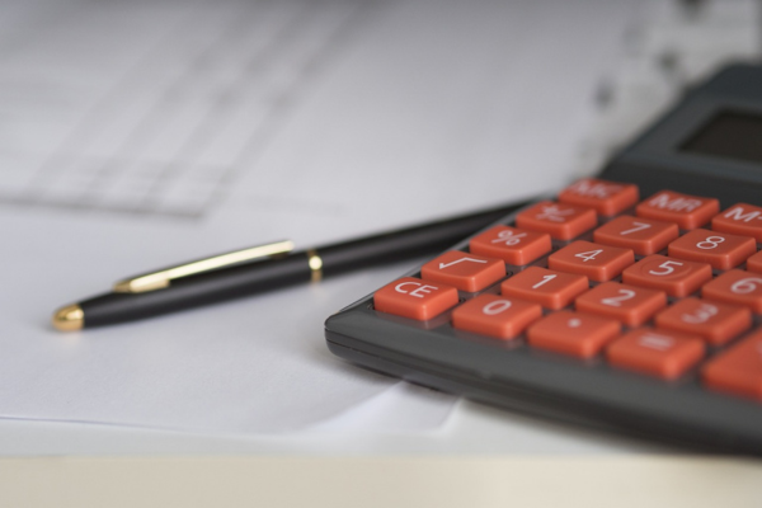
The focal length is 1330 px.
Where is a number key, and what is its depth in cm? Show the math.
Position in the image: (705, 319)
Edge pixels: (657, 316), (751, 323)
Size in the image = sqrt((751 - 657)^2 + (323 - 316)^2) = 94 px
Real size: about 1.5 cm
Distance = focal length * real size / size in the image = 1330 * 1.5 / 94 = 21.2 cm
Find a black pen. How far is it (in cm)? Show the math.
Position in the image: (262, 272)
Edge pixels: (52, 321), (525, 203)
Size in the image = sqrt((525 - 52)^2 + (321 - 203)^2) = 487 px
Real size: about 10.0 cm
Distance = focal length * real size / size in the image = 1330 * 10.0 / 487 = 27.3 cm
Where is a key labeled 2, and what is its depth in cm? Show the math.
Position in the image: (622, 302)
Edge pixels: (575, 301), (666, 305)
Size in the image = sqrt((666 - 575)^2 + (305 - 301)^2) = 91 px
Real size: about 1.5 cm
Distance = focal length * real size / size in the image = 1330 * 1.5 / 91 = 21.9 cm
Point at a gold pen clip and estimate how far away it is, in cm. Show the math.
Position in the image: (200, 267)
Edge pixels: (113, 290), (292, 243)
Size in the image = sqrt((292 - 113)^2 + (290 - 243)^2) = 185 px
Real size: about 3.7 cm
Distance = focal length * real size / size in the image = 1330 * 3.7 / 185 = 26.6 cm
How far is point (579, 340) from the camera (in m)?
0.216
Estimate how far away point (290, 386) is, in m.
0.239
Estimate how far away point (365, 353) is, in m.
0.233
